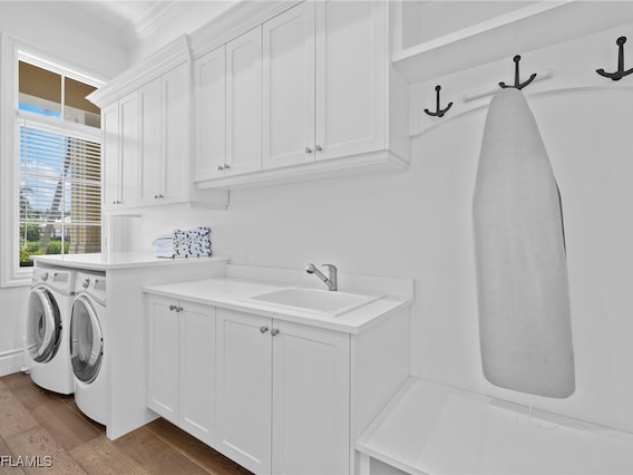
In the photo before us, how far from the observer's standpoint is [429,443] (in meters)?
1.17

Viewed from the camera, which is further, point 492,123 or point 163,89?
point 163,89

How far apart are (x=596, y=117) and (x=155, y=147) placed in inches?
110

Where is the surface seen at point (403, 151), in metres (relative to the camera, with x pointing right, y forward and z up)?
(0.45, 1.61, 0.44)

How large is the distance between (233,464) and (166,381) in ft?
1.98

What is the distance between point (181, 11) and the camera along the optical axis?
304cm

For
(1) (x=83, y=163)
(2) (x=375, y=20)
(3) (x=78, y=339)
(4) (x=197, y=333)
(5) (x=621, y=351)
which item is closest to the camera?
(5) (x=621, y=351)

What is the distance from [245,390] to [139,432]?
3.17 ft

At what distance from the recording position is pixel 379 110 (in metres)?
1.46

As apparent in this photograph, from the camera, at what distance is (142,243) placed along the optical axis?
345 cm

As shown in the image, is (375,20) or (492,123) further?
(375,20)

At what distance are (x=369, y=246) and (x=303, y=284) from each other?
20.4 inches

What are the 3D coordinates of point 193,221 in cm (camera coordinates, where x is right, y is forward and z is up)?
(-108, 288, 14)

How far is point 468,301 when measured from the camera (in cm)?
153

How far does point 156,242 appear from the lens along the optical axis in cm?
264

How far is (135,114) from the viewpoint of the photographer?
279cm

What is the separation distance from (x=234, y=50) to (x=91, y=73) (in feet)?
7.34

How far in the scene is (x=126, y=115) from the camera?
287 cm

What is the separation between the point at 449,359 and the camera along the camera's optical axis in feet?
5.20

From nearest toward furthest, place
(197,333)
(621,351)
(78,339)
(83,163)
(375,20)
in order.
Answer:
(621,351) → (375,20) → (197,333) → (78,339) → (83,163)

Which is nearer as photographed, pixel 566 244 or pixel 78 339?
pixel 566 244

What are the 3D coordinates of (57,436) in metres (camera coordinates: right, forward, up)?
(-1.51, 1.94, -1.16)

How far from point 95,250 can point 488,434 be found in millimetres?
3904
